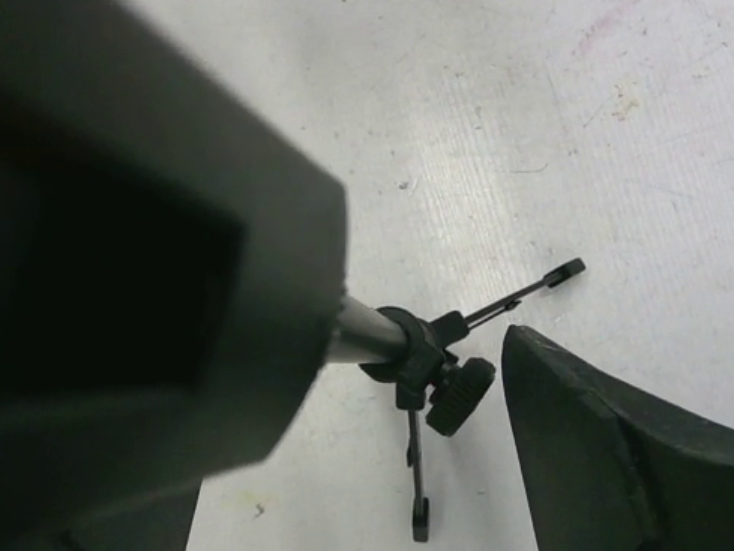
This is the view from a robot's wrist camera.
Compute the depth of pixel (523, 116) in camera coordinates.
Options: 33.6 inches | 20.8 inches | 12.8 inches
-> 12.8 inches
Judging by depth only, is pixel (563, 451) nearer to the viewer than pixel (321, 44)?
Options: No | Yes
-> Yes
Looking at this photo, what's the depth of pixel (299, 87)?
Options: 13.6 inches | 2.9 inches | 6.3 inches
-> 13.6 inches
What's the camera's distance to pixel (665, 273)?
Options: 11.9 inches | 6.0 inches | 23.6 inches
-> 11.9 inches
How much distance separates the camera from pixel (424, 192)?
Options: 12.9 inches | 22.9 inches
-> 12.9 inches
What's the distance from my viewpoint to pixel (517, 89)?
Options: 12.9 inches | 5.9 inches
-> 12.9 inches
